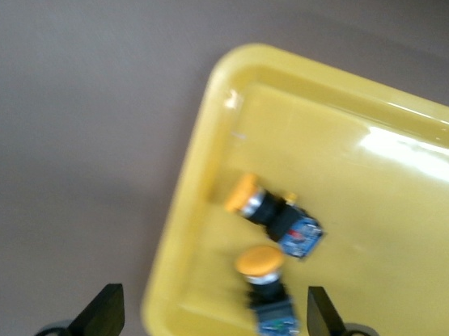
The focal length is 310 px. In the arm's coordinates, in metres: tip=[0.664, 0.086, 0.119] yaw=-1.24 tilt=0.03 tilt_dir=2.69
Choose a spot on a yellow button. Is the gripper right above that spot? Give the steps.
Yellow button: pixel (259, 262)
Spot straight below the gripper: (228, 227)
Error right in the image ≈ 0.027 m
Error up in the image ≈ -0.024 m
Image right, in the arm's axes = (cos(yaw), sin(yaw)) = (cos(-1.24), sin(-1.24)) = (0.325, -0.946)
Image up, in the arm's axes = (-sin(yaw), cos(yaw)) = (0.946, 0.325)
Move = error right × image right + error up × image up = 0.027 × (0.325, -0.946) + (-0.024) × (0.946, 0.325) = (-0.014, -0.033) m
Goal = tip + move = (0.664, 0.086) + (-0.014, -0.033) = (0.650, 0.053) m
Length of the move = √((-0.014)² + (-0.033)²) = 0.036 m
Lined up (within 0.02 m)? 0.036 ≥ 0.02, so no
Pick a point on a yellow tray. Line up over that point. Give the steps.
Yellow tray: pixel (391, 165)
Spot straight below the gripper: (228, 227)
Error right in the image ≈ 0.142 m
Error up in the image ≈ 0.055 m
Image right, in the arm's axes = (cos(yaw), sin(yaw)) = (cos(-1.24), sin(-1.24)) = (0.325, -0.946)
Image up, in the arm's axes = (-sin(yaw), cos(yaw)) = (0.946, 0.325)
Move = error right × image right + error up × image up = 0.142 × (0.325, -0.946) + 0.055 × (0.946, 0.325) = (0.098, -0.116) m
Goal = tip + move = (0.664, 0.086) + (0.098, -0.116) = (0.762, -0.030) m
Length of the move = √(0.098² + (-0.116)²) = 0.152 m
Lined up to begin with (within 0.02 m)? 0.152 ≥ 0.02, so no
